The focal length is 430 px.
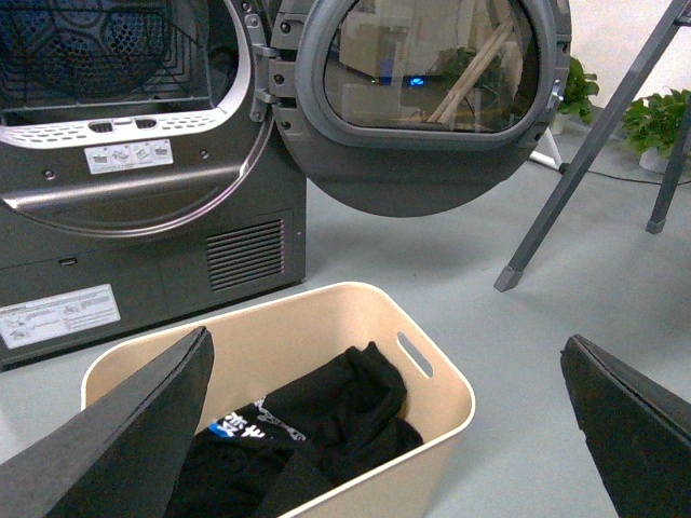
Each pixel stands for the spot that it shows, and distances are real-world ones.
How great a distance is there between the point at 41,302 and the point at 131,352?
14.57 inches

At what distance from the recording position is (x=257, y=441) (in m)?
0.537

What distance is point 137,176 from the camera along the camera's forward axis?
72.8 cm

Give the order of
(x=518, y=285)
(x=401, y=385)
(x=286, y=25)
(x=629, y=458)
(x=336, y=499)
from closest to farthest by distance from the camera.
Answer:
(x=629, y=458) < (x=336, y=499) < (x=401, y=385) < (x=286, y=25) < (x=518, y=285)

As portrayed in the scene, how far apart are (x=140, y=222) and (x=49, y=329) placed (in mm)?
255

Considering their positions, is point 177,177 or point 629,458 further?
point 177,177

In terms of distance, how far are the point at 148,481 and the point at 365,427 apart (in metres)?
0.502

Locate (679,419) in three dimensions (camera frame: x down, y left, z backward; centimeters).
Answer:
(2.6, -5.6, -7.1)

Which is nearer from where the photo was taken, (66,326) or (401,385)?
(401,385)

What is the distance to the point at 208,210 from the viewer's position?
78.6 centimetres

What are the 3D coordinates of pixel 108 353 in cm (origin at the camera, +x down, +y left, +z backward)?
(9.7, 25.9, -46.9)

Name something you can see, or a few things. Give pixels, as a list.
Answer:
- beige smooth plastic tub-shaped hamper (452, 420)

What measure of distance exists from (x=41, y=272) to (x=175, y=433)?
2.609ft

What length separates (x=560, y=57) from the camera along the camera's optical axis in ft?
2.485

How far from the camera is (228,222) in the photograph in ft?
2.716

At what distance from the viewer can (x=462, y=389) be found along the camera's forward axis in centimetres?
46.1

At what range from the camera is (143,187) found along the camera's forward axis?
0.731m

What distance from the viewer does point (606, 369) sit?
0.085 metres
